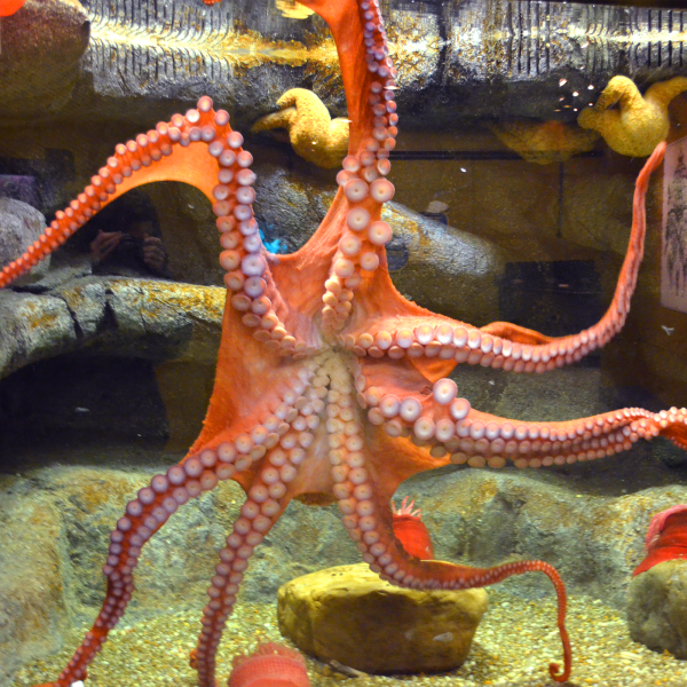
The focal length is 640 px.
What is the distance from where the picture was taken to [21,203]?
1047mm

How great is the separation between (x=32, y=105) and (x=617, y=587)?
152 cm

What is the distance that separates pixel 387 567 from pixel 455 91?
100 cm

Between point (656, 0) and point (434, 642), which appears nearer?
point (656, 0)

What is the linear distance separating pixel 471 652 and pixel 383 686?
0.20m

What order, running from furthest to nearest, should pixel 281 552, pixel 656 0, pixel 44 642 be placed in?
1. pixel 281 552
2. pixel 44 642
3. pixel 656 0

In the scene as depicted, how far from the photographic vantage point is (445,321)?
118cm

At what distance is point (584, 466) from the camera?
145 centimetres

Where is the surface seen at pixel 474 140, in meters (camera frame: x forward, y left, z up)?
(1.28, -0.26, 0.41)

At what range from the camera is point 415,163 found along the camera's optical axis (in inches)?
48.1

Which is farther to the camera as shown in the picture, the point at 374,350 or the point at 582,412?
the point at 582,412

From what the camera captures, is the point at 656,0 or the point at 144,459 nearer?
the point at 656,0

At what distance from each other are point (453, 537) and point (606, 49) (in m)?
1.12

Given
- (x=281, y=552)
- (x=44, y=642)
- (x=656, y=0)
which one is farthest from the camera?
(x=281, y=552)

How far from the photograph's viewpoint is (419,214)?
125cm

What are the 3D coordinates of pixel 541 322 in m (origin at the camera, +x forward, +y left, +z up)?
(1.30, -0.40, 0.04)

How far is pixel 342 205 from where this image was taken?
1112 millimetres

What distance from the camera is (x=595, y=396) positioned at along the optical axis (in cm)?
136

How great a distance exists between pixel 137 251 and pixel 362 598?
0.80 metres

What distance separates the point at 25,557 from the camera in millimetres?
1169

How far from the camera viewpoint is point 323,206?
1.22 m

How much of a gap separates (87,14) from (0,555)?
964 mm

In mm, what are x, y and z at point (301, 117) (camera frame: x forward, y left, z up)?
(1227, 81, 436)
